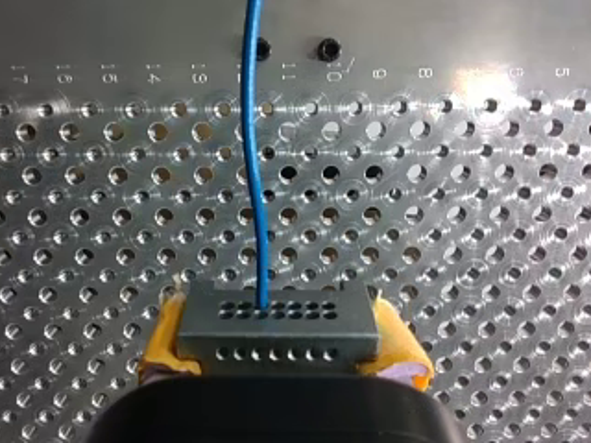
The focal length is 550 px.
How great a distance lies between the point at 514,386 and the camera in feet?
0.972

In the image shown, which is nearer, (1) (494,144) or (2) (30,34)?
(2) (30,34)

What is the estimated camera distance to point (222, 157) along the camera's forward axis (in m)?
0.259

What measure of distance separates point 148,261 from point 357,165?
11.1 centimetres

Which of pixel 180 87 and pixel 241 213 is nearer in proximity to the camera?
pixel 180 87

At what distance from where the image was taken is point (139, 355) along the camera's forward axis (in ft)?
0.931

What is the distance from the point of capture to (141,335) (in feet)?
0.920

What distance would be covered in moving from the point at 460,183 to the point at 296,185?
0.077 meters

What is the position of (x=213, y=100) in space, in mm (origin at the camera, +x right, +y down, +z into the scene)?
(-37, -55, 251)

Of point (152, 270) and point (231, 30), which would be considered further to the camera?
point (152, 270)

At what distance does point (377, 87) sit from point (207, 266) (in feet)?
0.381

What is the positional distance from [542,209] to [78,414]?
26.0cm

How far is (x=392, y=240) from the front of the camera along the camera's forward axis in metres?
0.273

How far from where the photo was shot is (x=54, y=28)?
24.0 cm

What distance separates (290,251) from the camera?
0.276 meters

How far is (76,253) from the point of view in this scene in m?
0.268

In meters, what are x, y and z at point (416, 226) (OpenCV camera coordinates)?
(0.058, 0.002, 0.271)
